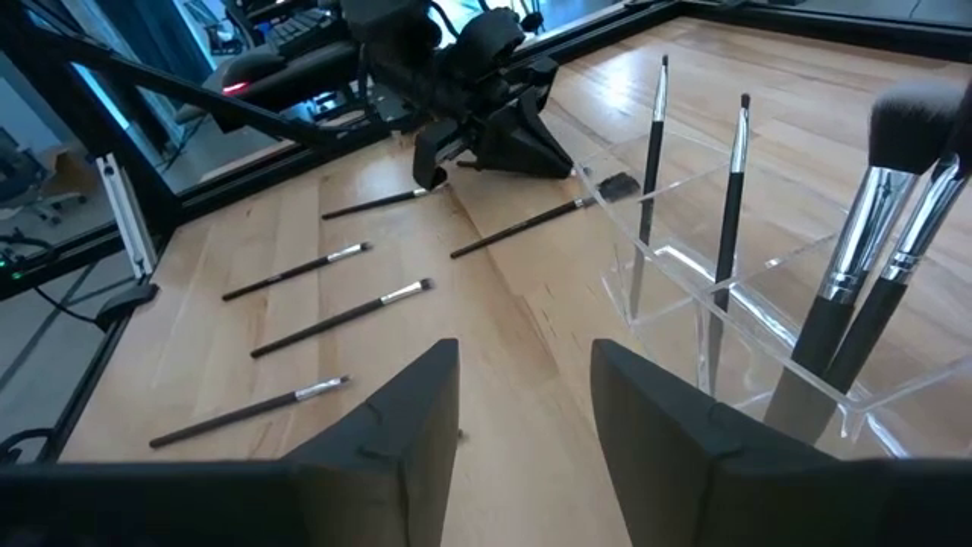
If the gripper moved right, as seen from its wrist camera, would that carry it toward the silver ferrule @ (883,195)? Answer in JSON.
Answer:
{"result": "yes"}
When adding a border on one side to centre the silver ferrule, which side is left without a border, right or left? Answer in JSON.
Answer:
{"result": "left"}
